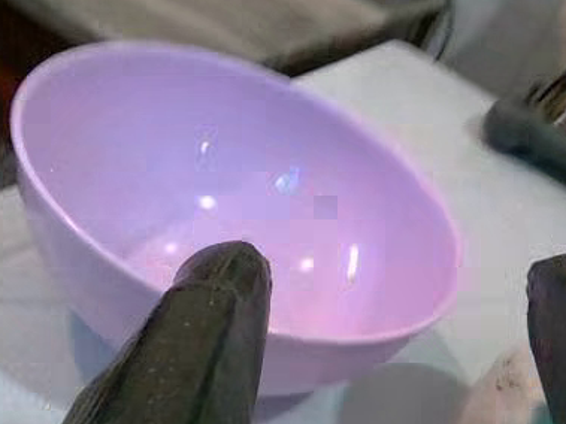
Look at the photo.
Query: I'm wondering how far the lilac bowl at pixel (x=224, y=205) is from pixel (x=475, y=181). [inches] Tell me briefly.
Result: Around 9.3 inches, point to point.
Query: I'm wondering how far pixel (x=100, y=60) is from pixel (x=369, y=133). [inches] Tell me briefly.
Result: Around 4.2 inches, point to point.
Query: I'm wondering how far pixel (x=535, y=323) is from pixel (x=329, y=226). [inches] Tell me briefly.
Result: Around 6.2 inches, point to point.
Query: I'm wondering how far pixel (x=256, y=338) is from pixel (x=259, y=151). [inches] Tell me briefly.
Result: Around 6.8 inches, point to point.
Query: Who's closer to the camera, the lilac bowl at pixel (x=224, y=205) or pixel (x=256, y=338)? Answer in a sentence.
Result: That's pixel (x=256, y=338).
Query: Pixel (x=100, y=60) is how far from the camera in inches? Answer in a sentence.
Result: The depth is 8.2 inches.
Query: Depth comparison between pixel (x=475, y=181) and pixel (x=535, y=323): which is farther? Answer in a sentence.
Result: It would be pixel (x=475, y=181).
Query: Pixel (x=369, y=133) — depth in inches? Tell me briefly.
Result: Roughly 9.9 inches from the viewpoint.
